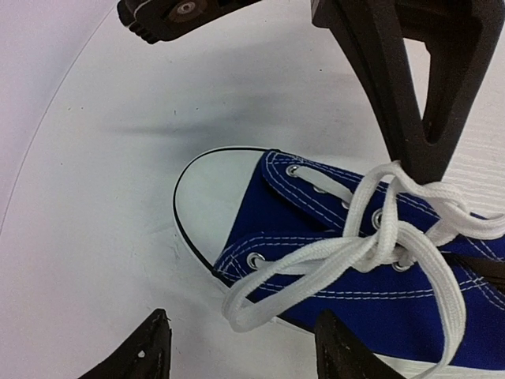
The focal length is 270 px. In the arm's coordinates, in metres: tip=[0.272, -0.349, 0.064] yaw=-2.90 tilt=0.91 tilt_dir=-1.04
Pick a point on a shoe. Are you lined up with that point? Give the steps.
Shoe: pixel (295, 264)
Where the gripper would land if lowered straight down: (264, 316)
Error right in the image ≈ 0.015 m
Error up in the image ≈ 0.023 m
Image right, in the arm's axes = (cos(yaw), sin(yaw)) = (cos(-2.90), sin(-2.90)) = (-0.971, -0.239)
Image up, in the arm's axes = (-sin(yaw), cos(yaw)) = (0.239, -0.971)
Move = error right * image right + error up * image up = 0.015 * (-0.971, -0.239) + 0.023 * (0.239, -0.971) = (-0.009, -0.026) m
New position = tip + move = (0.272, -0.349) + (-0.009, -0.026) = (0.263, -0.375) m
Distance to move = sqrt((-0.009)^2 + (-0.026)^2) = 0.028 m
Lined up (within 0.02 m)? 0.028 >= 0.02, so no
